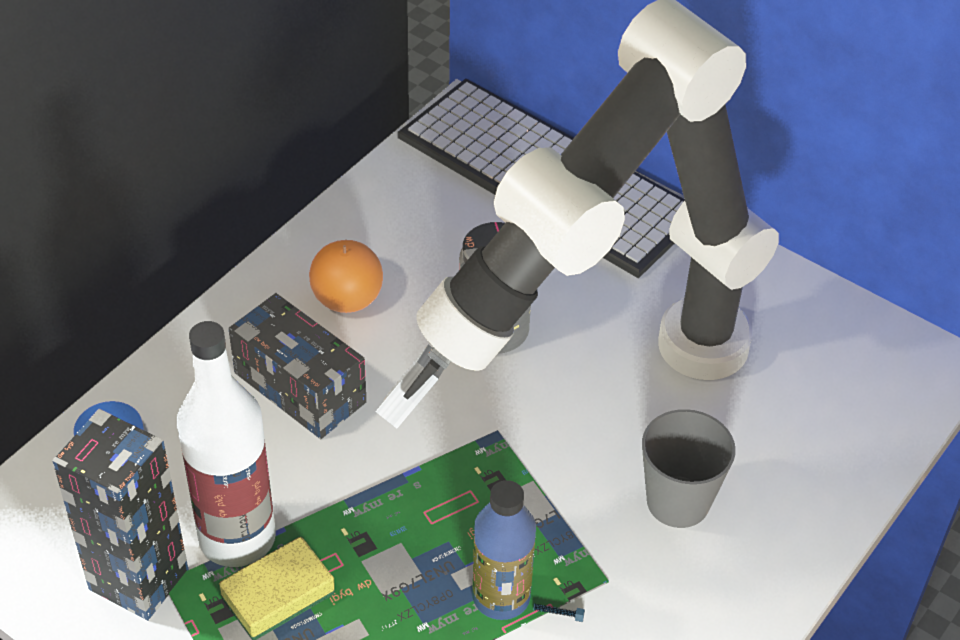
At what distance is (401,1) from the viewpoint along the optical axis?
2118 mm

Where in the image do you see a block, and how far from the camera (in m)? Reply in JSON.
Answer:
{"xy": [395, 398], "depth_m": 1.487}

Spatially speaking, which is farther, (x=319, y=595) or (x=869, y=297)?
(x=869, y=297)

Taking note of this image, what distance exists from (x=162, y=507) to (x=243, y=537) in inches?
4.04

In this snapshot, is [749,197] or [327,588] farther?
[749,197]

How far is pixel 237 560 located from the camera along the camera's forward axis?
1.637m

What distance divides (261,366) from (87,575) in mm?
282

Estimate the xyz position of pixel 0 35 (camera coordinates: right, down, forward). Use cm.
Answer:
(-44.2, -26.2, 156.5)

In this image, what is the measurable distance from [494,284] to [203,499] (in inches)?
14.27

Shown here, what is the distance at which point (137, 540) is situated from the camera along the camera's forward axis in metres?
1.520

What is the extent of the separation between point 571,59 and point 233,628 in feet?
2.562

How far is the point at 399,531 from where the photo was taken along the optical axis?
1677mm

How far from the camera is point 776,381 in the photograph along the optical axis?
5.964ft

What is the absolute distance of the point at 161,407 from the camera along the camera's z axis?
1.776 meters

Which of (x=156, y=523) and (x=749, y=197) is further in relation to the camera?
(x=749, y=197)

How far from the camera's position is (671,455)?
170.7 centimetres

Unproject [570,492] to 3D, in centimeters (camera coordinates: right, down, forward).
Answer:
(9.1, 17.4, 171.6)

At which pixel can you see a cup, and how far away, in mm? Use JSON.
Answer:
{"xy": [685, 458], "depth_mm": 1710}

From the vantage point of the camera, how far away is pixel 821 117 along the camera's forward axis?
179.3cm
